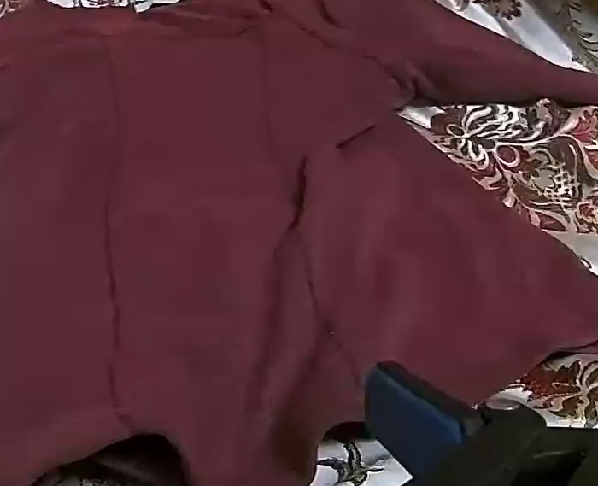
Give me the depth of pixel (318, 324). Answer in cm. 31.0 centimetres
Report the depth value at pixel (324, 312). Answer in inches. 12.5 inches
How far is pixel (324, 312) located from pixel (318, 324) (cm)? 1.0 centimetres
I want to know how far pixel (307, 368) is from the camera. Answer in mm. 288 millimetres
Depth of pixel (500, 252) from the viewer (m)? 0.366 metres
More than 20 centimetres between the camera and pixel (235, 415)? yes
